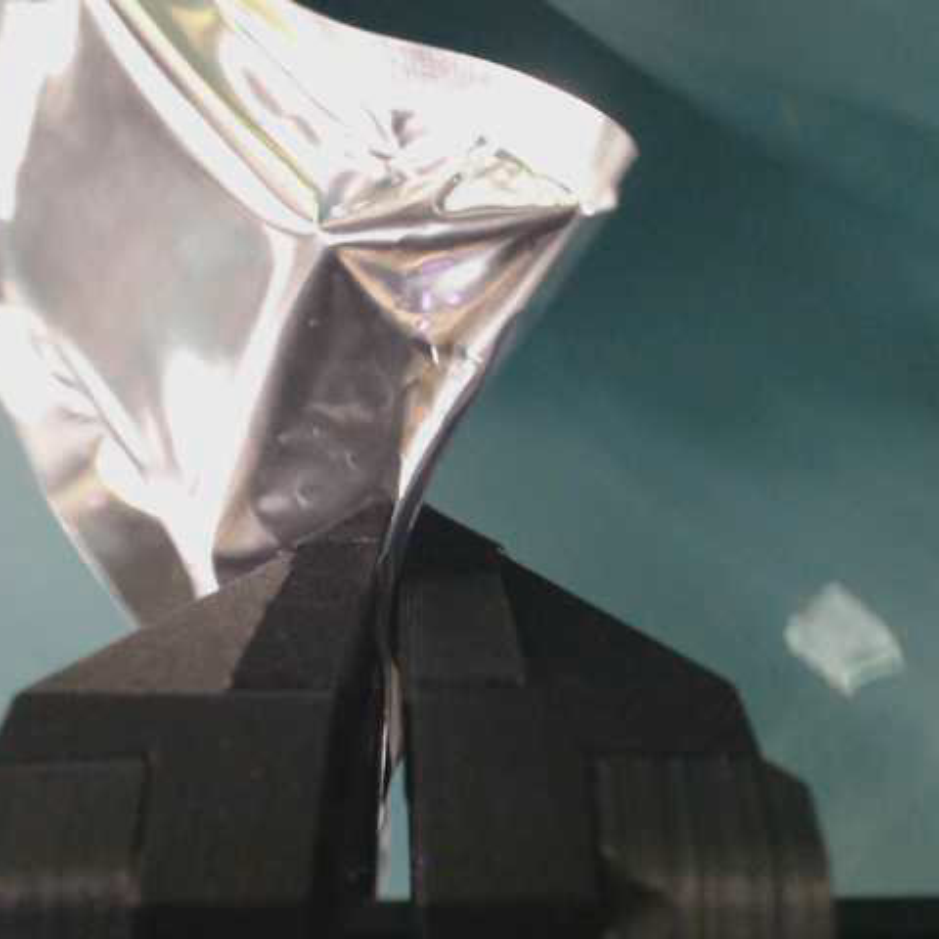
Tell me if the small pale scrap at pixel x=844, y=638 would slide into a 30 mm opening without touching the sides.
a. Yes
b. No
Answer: a
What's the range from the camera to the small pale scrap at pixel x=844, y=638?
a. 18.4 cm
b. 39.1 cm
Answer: a
